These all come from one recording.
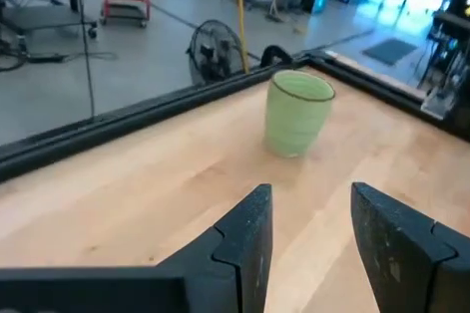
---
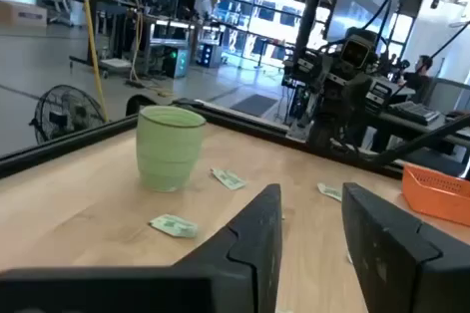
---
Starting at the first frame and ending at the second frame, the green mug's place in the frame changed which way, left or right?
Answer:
left
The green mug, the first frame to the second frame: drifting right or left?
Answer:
left
